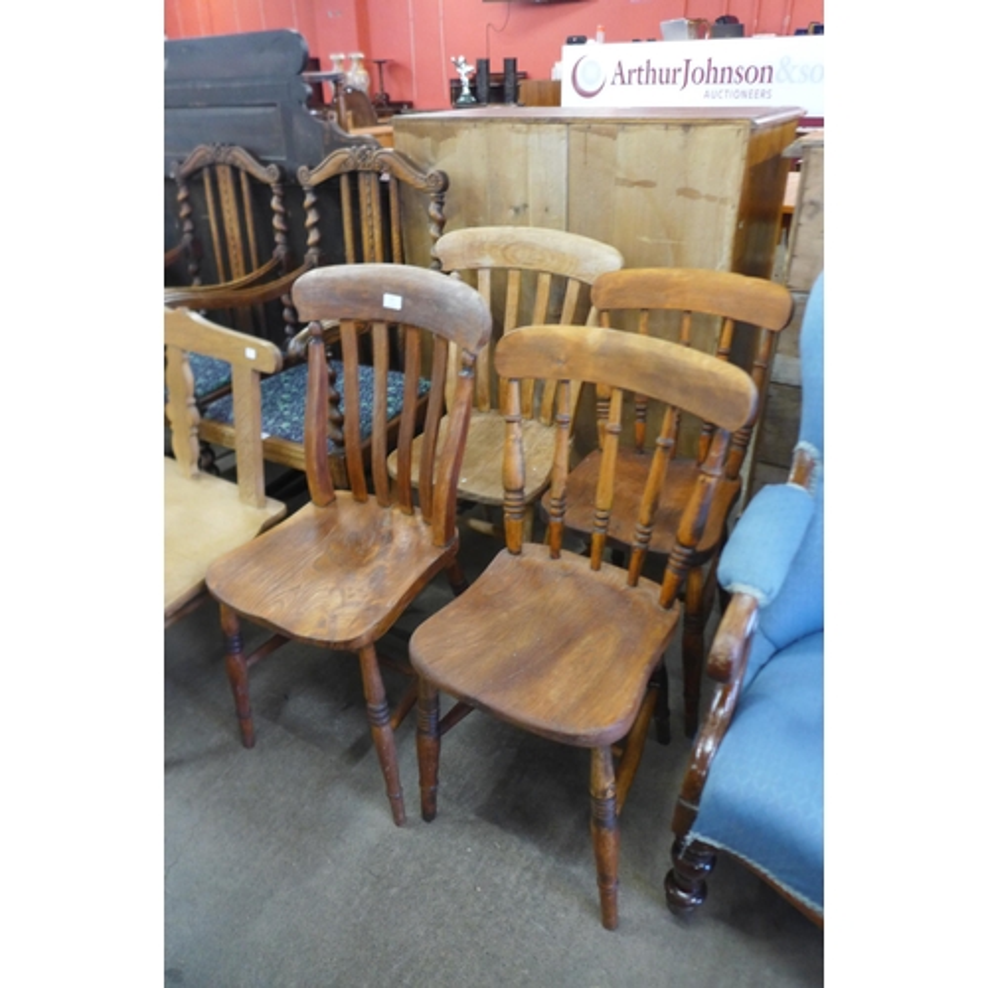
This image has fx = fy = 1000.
farther one between the armchair seat cushion near <773, 775> and the wooden kitchen chair near <570, 599> - the wooden kitchen chair
farther one between the point at <603, 826> and the point at <577, 813> - the point at <577, 813>
farther one between the point at <564, 708> and the point at <692, 253> - the point at <692, 253>
the point at <692, 253> / the wooden kitchen chair near <570, 599> distance - 0.87 m
